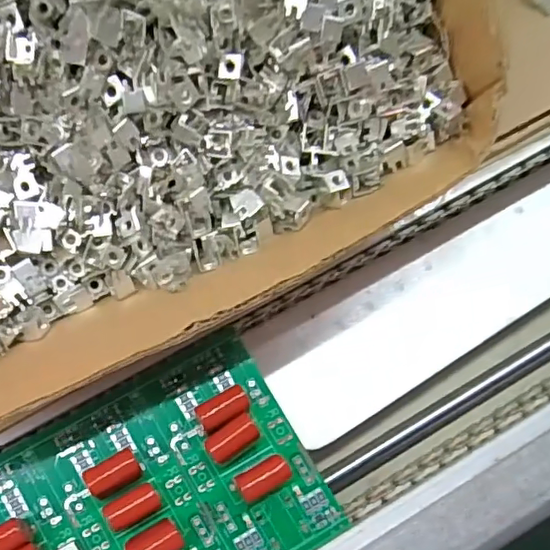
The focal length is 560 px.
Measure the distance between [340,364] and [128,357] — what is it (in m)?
0.175

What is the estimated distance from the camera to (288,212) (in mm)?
274

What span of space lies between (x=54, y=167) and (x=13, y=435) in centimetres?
13.1

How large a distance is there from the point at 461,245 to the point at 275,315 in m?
0.143

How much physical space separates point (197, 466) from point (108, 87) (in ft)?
0.600

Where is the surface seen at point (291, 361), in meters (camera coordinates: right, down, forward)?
(0.009, 0.057, 0.354)

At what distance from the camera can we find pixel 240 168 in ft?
0.921

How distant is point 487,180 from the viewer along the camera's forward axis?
1.191 feet

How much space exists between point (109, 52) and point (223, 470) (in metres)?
0.200

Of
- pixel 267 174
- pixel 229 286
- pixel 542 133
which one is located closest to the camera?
pixel 229 286

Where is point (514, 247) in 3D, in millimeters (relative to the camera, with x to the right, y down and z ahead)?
(159, -12, 419)

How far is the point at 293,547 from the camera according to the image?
0.265 metres

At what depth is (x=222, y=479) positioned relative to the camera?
0.884 ft

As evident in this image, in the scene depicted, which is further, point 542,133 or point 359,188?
point 542,133

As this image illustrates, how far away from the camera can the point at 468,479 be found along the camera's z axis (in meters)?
0.289

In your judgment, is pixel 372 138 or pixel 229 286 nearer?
pixel 229 286

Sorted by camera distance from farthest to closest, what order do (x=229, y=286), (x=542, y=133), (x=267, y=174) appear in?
(x=542, y=133) > (x=267, y=174) > (x=229, y=286)

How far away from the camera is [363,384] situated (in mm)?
357

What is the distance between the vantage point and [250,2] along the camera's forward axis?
275 millimetres

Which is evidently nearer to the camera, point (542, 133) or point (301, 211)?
point (301, 211)

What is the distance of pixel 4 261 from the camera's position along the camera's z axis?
0.842 ft

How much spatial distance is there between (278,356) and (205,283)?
0.357 feet

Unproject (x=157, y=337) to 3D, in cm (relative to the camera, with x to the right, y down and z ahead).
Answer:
(-5.0, 2.7, 22.9)
